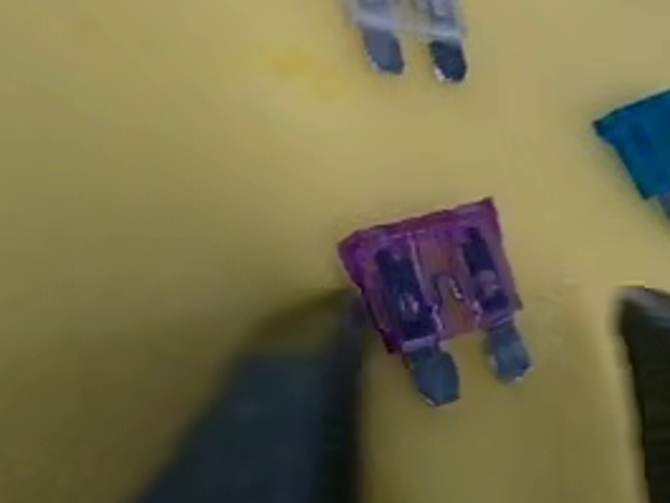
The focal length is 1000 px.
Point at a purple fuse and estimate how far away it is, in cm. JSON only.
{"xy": [433, 276], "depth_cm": 10.6}
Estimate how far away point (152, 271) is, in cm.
9.4
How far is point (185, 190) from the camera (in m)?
0.100
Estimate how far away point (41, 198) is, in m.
0.092
